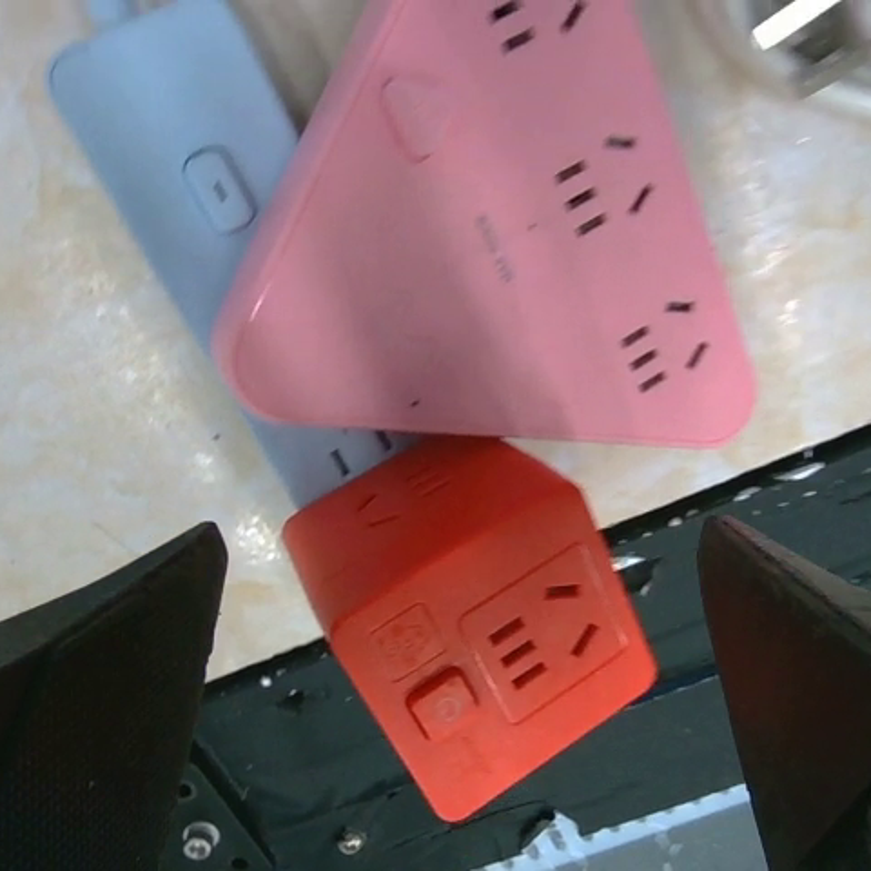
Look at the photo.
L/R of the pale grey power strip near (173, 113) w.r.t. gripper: left
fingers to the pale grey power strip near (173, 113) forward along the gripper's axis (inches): 3.2
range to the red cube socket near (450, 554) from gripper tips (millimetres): 6
